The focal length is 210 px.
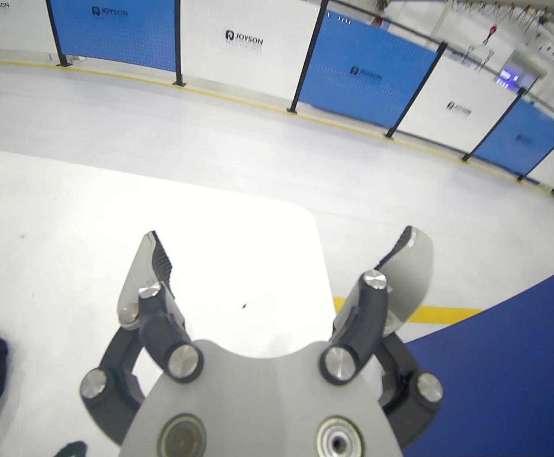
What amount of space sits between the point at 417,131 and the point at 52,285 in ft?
12.227

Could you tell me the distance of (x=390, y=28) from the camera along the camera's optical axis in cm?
205.6

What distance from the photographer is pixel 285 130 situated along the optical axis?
2.173 metres

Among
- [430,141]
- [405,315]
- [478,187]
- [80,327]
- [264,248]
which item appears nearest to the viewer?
[405,315]

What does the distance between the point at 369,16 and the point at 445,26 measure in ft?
6.724

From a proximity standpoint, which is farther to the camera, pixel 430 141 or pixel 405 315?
pixel 430 141

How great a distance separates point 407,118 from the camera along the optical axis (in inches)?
104.25

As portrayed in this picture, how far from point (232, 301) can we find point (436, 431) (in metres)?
0.765

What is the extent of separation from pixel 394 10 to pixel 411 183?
250.3 cm

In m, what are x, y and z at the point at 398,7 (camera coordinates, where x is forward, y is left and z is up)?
(2.471, -1.763, 2.877)

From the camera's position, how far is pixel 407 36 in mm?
2100

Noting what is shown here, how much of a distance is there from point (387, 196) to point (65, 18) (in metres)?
3.687

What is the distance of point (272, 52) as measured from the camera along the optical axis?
214.9 centimetres

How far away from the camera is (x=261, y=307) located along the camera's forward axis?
11.71 inches

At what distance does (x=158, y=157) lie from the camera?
1435 mm

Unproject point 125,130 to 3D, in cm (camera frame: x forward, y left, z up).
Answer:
(155.3, 109.5, 69.8)

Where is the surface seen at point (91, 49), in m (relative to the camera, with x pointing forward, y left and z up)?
(2.089, 1.933, 1.897)

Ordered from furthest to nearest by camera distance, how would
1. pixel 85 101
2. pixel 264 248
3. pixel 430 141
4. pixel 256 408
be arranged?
pixel 430 141, pixel 85 101, pixel 264 248, pixel 256 408

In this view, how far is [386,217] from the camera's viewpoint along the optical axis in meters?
1.575

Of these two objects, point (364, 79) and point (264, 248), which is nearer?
point (264, 248)

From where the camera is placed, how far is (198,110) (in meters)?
2.037

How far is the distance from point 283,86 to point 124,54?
5.883ft
